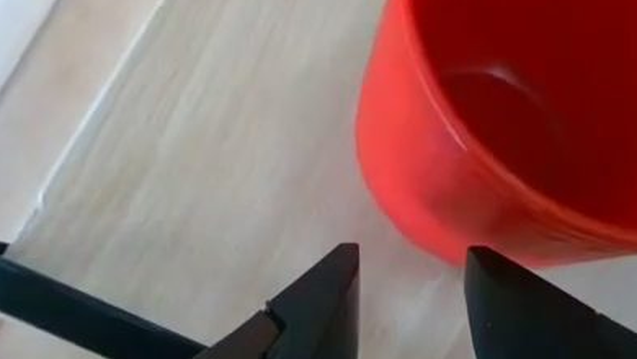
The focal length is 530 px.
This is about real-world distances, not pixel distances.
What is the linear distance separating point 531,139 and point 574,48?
0.033 m

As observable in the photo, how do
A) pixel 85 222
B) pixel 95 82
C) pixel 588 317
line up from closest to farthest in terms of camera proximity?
1. pixel 588 317
2. pixel 85 222
3. pixel 95 82

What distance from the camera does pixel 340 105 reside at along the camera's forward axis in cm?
17.9

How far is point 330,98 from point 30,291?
0.103 metres

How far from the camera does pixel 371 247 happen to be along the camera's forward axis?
16.9cm

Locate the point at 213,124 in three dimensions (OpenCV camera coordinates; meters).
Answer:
(-0.034, -0.018, 0.176)

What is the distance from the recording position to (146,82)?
17.7 centimetres

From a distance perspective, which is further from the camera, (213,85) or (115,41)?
(115,41)

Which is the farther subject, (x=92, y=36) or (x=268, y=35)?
(x=92, y=36)

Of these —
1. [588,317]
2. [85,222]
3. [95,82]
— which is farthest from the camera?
[95,82]

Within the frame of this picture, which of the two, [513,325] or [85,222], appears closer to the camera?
[513,325]

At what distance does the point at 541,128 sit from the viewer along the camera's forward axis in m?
0.174

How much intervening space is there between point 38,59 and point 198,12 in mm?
197

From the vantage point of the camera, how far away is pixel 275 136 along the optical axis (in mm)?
176

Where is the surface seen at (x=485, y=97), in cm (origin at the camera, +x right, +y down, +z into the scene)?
(5.7, -2.8, 17.5)

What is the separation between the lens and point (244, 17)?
185 mm

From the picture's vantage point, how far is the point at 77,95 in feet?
1.082

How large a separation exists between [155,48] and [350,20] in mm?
67

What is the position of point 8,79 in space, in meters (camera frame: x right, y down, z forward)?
(-0.183, -0.060, 0.330)

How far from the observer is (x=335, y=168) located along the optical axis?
0.175 metres

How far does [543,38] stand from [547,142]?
35 mm

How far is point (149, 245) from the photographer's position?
0.165 m
